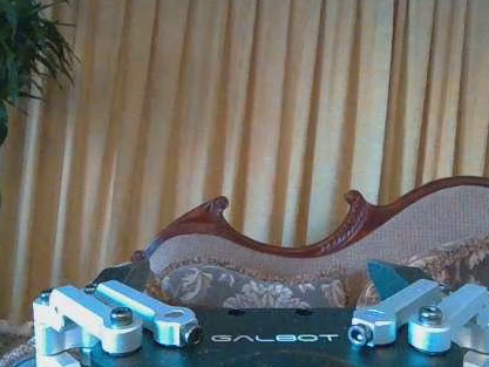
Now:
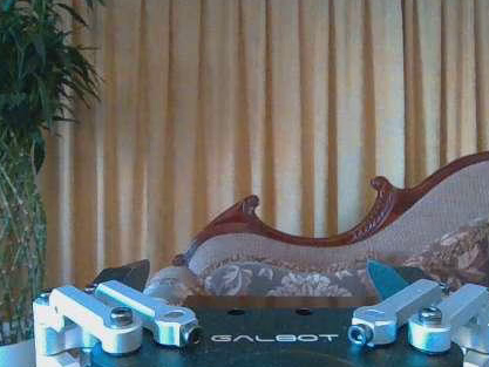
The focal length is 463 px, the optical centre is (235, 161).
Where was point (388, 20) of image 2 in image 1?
[378, 33]
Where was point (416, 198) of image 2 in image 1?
[388, 217]
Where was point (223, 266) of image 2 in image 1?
[183, 268]
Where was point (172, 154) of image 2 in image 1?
[144, 145]
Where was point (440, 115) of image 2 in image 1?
[420, 135]
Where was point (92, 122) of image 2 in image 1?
[63, 103]
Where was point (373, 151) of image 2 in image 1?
[350, 165]
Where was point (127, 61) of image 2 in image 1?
[107, 44]
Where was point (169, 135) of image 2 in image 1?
[143, 126]
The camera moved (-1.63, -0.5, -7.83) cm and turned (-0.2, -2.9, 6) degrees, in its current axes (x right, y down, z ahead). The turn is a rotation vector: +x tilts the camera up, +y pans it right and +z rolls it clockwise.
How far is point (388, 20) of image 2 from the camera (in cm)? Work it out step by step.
In image 1: (378, 33)
Lens distortion: small
Without the rotation = (378, 33) rotated by (0.2, 2.9, -6) degrees = (390, 13)
Shift in y = 13 - 20 = -7 px, too small to triangulate
Estimated depth ≈ 248.0 cm
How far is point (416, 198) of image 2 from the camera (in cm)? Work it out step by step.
In image 1: (388, 217)
Lens distortion: small
Without the rotation = (388, 217) rotated by (0.2, 2.9, -6) degrees = (419, 199)
Shift in x = 419 - 416 = 3 px, too small to triangulate
Estimated depth ≈ 198.7 cm
